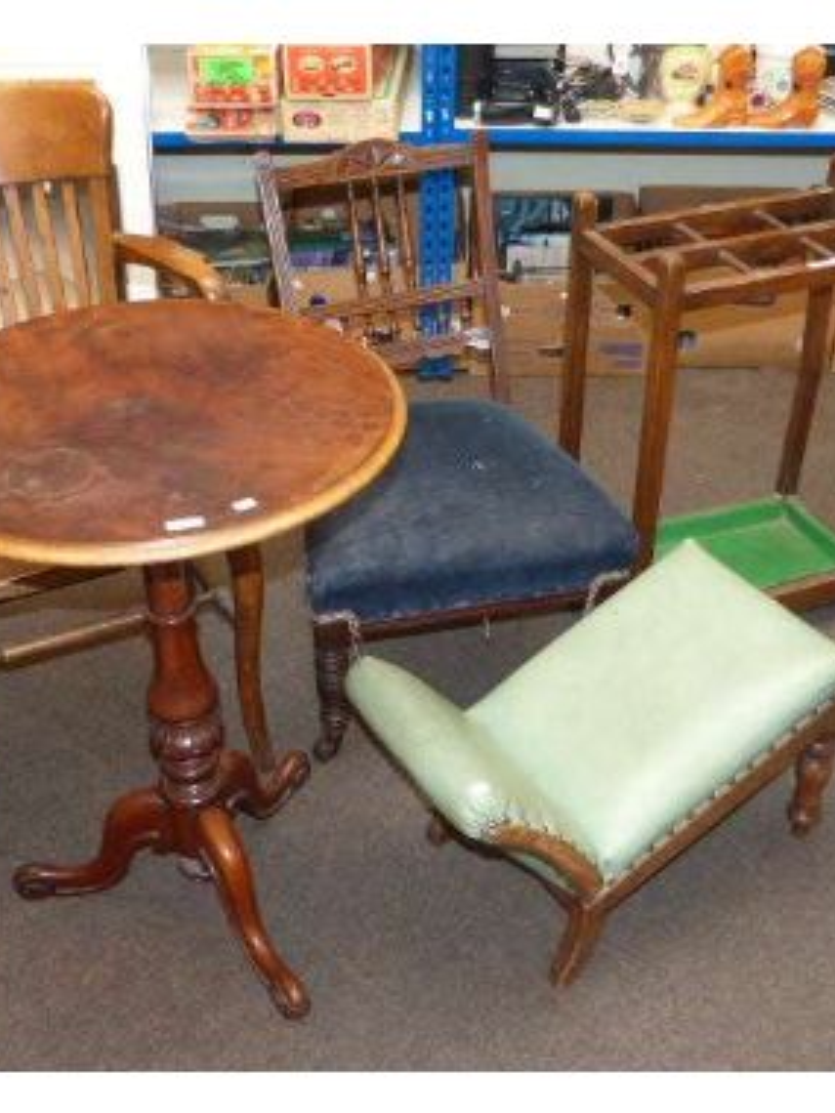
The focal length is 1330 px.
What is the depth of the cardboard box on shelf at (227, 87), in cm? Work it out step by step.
Endpoints: (234, 44), (234, 141)
Actual size ≈ 20.5 cm
Size in pixels = 141 - 44 = 97 px
Depth = focal length · actual size / size in pixels = 1330 · 20.5 / 97 = 281.1 cm
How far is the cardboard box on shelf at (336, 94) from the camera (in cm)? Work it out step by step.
Endpoints: (280, 94), (405, 94)
Actual size ≈ 26.5 cm
Size in pixels = 405 - 280 = 125 px
Depth = focal length · actual size / size in pixels = 1330 · 26.5 / 125 = 282.0 cm
